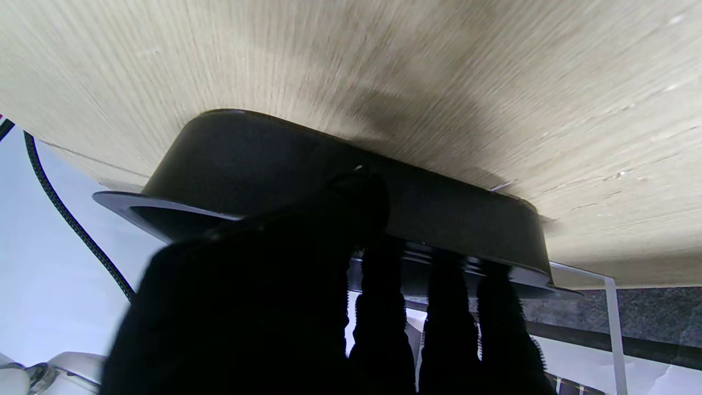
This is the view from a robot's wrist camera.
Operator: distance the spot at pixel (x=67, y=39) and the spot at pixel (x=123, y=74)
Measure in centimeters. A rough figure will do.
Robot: 2
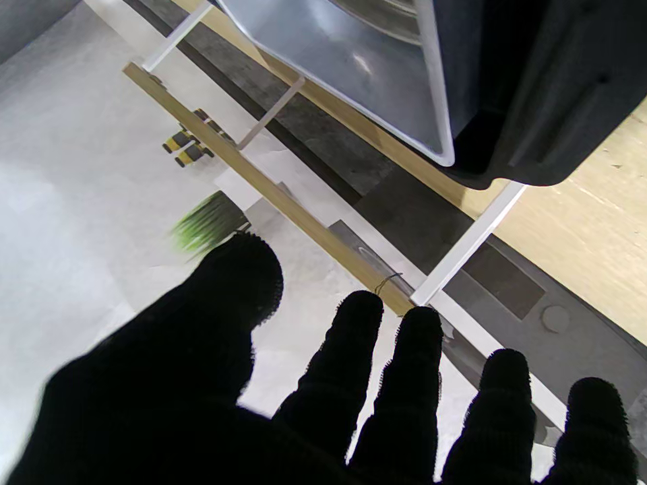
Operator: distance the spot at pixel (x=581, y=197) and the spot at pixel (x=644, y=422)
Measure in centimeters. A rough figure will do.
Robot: 38
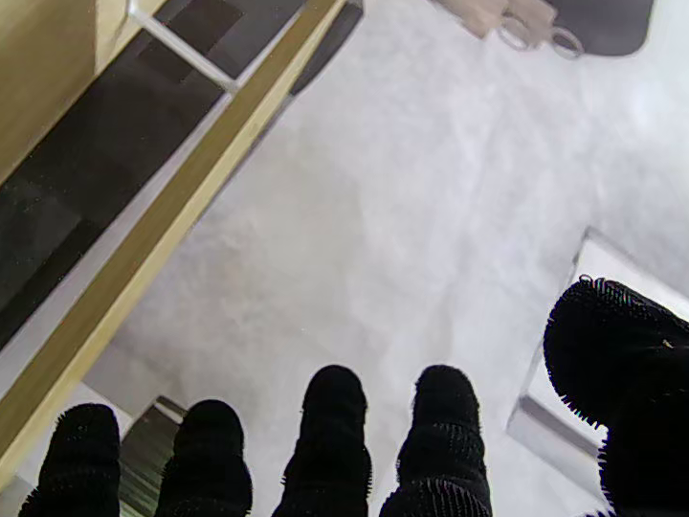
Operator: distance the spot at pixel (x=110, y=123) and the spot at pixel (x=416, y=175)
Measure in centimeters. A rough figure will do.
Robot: 33
